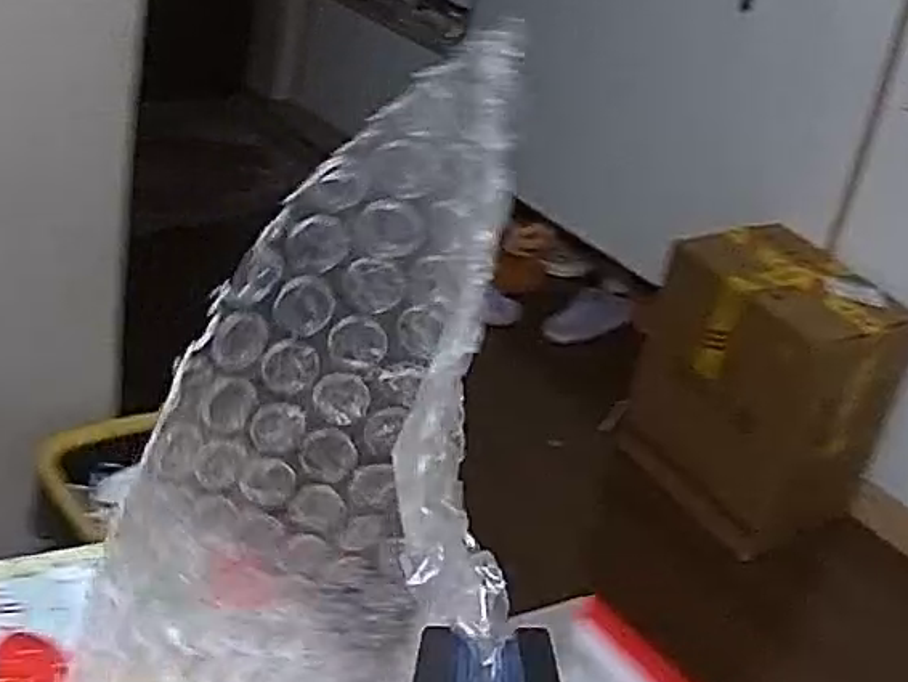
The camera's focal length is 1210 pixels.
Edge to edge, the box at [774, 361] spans 43 cm.
